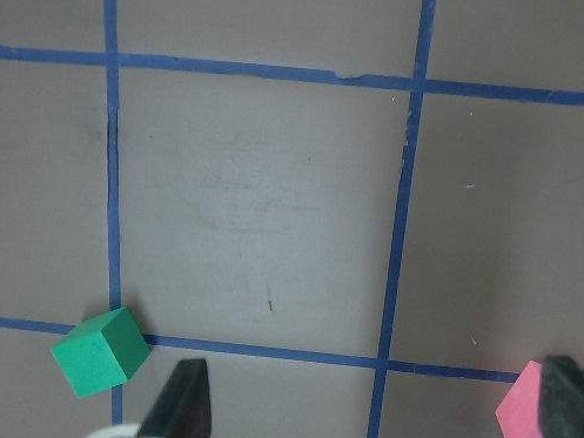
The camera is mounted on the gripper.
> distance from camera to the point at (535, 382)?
0.430 m.
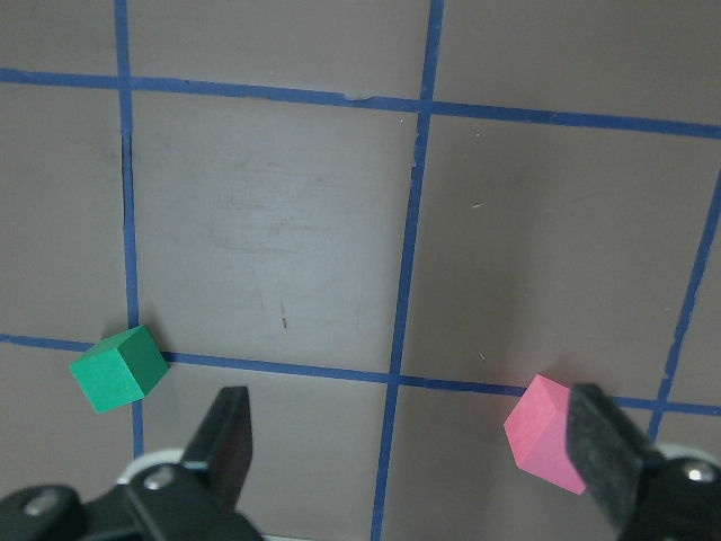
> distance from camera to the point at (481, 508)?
0.512 m.
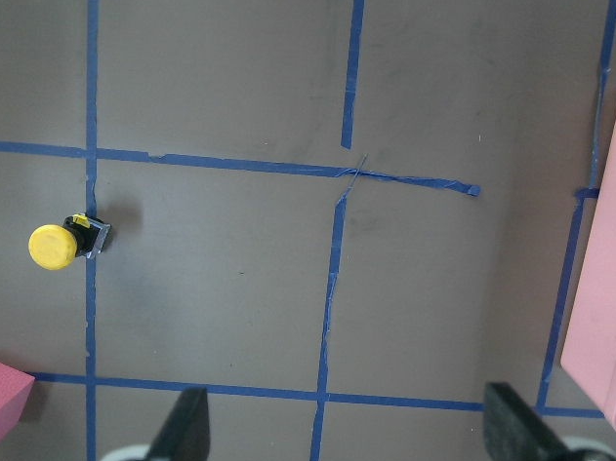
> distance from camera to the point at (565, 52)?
0.422 m.
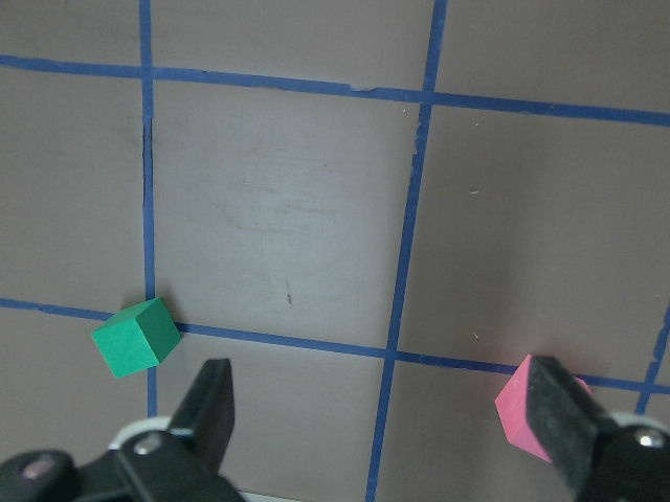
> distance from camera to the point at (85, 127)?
0.436 m.
